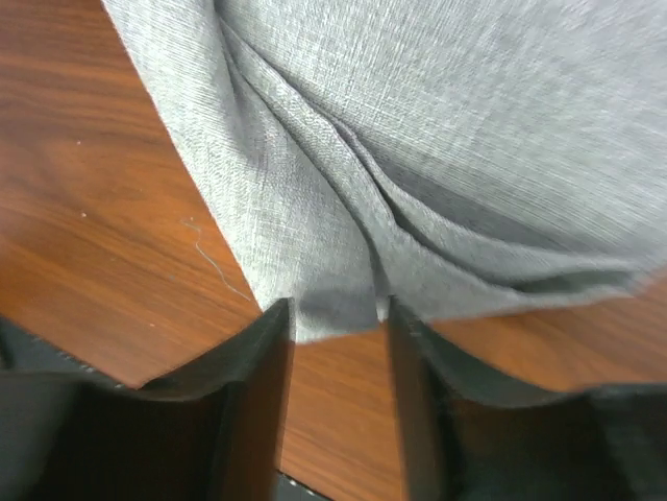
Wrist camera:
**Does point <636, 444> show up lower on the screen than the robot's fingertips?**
yes

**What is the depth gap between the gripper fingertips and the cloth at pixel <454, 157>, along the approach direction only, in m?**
0.03

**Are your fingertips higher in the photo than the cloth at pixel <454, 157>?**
no

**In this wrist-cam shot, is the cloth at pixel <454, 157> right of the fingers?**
yes

